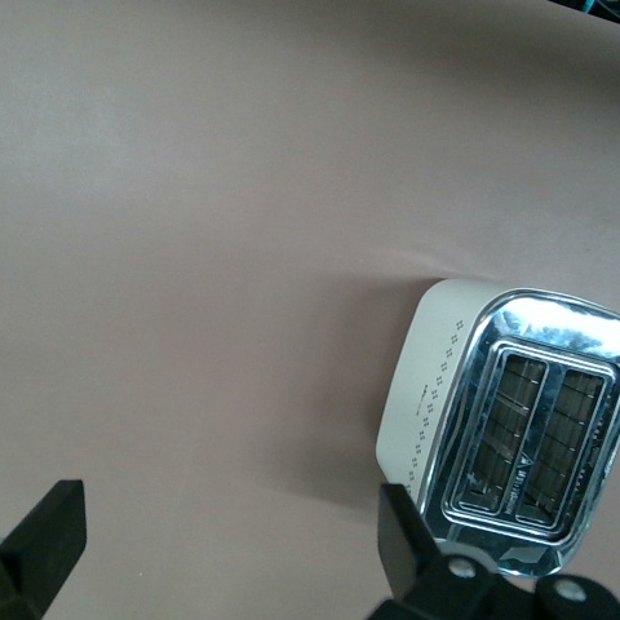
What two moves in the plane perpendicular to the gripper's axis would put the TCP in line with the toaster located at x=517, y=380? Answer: 0.227m to the right, then 0.030m down
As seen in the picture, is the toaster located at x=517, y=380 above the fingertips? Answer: yes
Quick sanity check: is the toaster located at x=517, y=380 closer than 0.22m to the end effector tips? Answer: no
